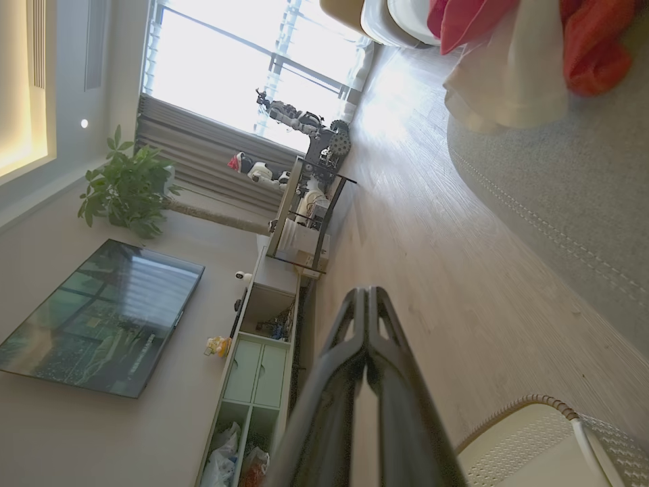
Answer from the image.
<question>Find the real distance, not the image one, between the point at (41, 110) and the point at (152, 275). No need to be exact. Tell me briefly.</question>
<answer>I'd say 1.7 m.</answer>
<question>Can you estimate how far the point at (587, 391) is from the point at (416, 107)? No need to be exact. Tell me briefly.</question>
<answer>About 1.4 m apart.</answer>
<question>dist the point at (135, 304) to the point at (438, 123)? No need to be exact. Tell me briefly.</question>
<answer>Around 2.2 m.</answer>
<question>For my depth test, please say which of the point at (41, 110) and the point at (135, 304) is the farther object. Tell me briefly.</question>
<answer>It would be the point at (41, 110).</answer>
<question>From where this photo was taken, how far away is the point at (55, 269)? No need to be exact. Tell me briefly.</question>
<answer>Estimated at 2.5 m.</answer>
